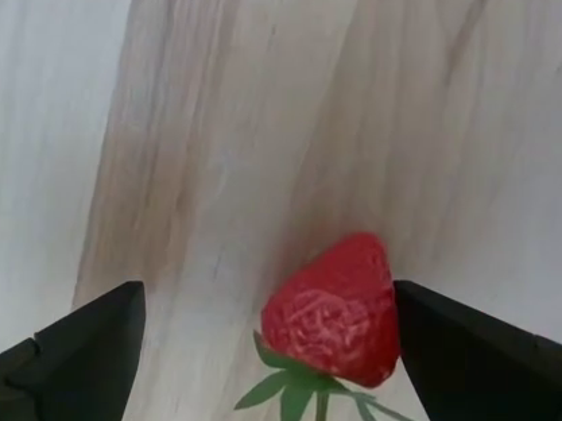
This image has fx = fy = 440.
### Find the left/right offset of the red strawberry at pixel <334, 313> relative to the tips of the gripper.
0.011 m right

